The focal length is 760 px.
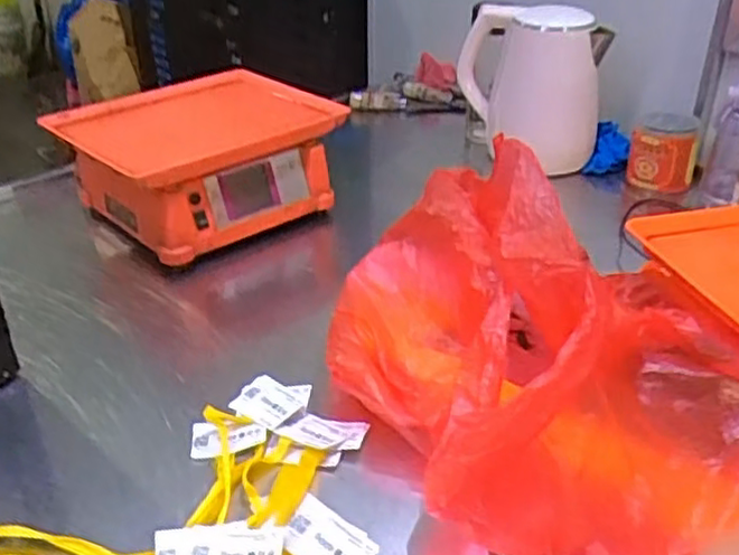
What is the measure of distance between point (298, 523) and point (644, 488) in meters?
0.233

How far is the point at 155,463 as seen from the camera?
601 millimetres

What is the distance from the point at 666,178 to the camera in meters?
1.025

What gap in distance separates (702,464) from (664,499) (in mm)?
46

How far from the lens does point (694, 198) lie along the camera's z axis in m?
1.032

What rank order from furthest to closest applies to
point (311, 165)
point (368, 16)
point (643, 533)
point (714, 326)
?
point (368, 16) → point (311, 165) → point (714, 326) → point (643, 533)

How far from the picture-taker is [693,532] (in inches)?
18.80

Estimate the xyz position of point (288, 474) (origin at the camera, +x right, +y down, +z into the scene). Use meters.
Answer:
(-0.062, 0.152, 0.585)

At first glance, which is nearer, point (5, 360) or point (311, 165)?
point (5, 360)

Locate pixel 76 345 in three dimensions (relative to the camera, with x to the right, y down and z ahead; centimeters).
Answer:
(-29.1, 6.7, 75.6)

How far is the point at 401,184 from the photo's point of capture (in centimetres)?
104.9

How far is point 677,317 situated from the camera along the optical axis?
0.576 meters

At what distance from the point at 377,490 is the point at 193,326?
0.291 meters

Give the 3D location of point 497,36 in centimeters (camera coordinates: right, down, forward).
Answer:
(19.9, -37.4, 117.8)

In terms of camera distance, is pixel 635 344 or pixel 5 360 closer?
pixel 635 344

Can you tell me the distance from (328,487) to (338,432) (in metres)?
0.060

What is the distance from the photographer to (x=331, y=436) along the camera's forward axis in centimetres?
61.8

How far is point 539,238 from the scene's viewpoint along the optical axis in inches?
22.47

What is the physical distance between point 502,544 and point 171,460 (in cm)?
26.9

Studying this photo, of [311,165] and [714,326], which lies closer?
[714,326]

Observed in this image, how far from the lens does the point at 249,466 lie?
0.584m

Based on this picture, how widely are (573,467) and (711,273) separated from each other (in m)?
0.234

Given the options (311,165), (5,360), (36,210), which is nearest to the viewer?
(5,360)
